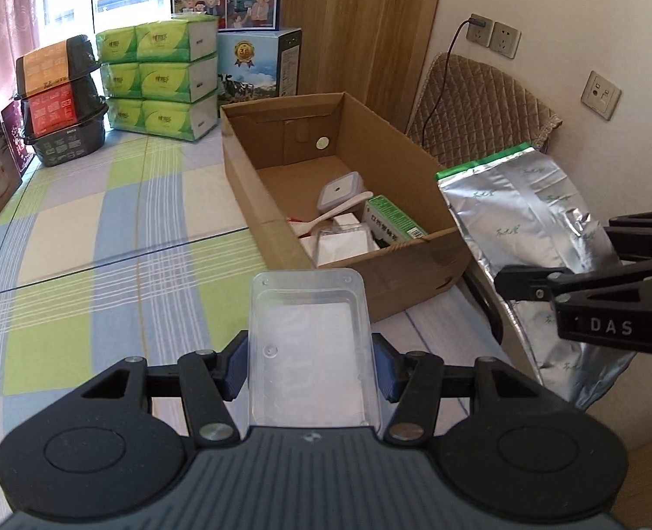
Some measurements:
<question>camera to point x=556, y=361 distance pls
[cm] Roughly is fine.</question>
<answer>15 centimetres</answer>
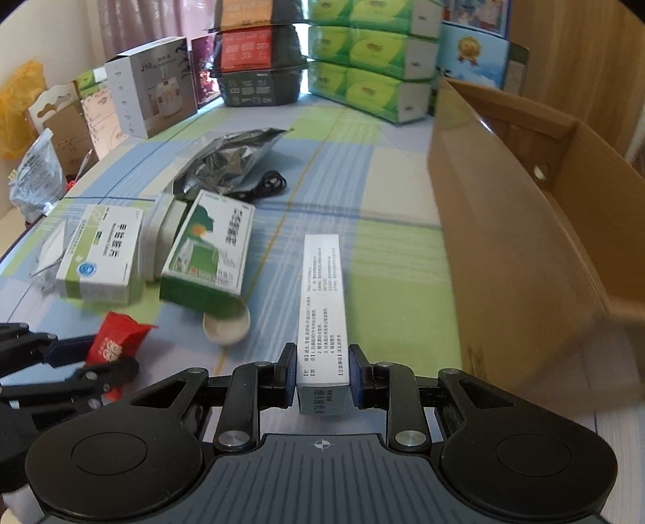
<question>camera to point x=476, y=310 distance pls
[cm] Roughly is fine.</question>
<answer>18 centimetres</answer>
